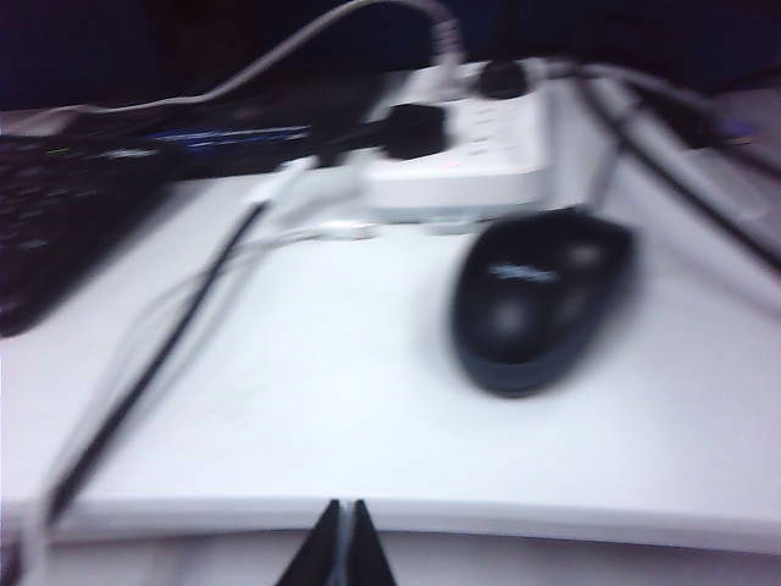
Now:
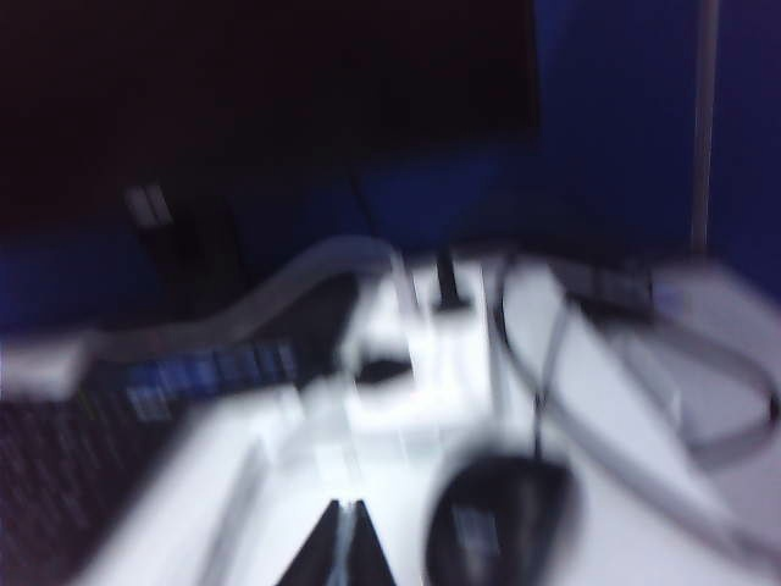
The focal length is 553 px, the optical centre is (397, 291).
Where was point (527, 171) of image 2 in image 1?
out of view
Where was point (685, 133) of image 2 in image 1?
out of view
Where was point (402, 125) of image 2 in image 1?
out of view
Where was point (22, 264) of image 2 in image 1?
out of view
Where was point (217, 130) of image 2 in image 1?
out of view
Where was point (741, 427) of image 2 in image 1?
out of view
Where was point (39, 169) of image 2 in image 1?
out of view
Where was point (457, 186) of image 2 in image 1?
out of view
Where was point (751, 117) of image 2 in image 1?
out of view
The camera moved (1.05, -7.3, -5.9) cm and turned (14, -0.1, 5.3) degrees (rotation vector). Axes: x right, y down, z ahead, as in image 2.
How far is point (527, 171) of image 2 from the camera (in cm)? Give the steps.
In image 1: out of view, so can't triangulate
Estimated depth ≈ 57.6 cm
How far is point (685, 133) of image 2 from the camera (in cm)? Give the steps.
In image 1: out of view, so can't triangulate
Estimated depth ≈ 56.1 cm
